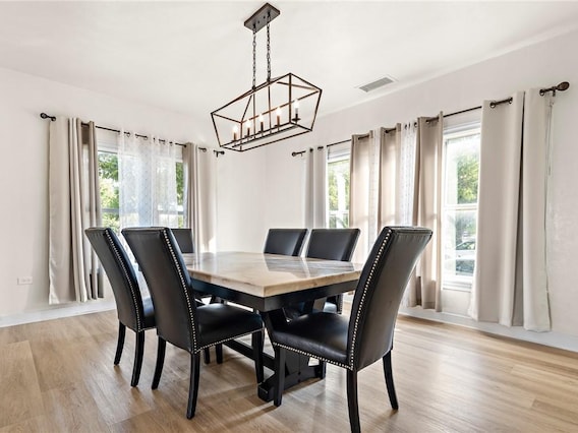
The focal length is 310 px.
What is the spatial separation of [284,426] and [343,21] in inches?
111

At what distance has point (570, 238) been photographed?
270cm

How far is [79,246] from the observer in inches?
134

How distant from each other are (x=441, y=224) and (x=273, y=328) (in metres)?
2.42

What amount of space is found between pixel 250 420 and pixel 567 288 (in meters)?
2.77

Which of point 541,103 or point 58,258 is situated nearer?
point 541,103

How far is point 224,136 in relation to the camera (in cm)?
523

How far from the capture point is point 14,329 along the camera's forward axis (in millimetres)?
2997

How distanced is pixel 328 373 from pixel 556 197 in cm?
245

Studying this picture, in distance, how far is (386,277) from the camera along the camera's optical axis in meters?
1.41

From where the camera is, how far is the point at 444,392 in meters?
1.94

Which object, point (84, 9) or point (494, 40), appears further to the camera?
point (494, 40)

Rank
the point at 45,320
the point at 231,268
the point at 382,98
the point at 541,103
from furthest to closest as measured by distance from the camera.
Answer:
the point at 382,98 → the point at 45,320 → the point at 541,103 → the point at 231,268

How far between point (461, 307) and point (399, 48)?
2.62m

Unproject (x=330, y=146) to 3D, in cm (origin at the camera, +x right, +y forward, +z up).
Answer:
(59, 454, 101)

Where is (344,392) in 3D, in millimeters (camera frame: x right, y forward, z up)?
(332, 1906, -1068)

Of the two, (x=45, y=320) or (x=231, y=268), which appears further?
(x=45, y=320)

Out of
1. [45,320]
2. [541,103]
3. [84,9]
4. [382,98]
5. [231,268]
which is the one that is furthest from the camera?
[382,98]

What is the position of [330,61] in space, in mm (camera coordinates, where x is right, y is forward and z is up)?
(406, 3134, 1547)

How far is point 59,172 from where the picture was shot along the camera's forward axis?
3.35 metres

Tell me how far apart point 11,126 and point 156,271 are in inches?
118

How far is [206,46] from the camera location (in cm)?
280

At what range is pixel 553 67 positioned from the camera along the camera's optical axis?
2800 millimetres
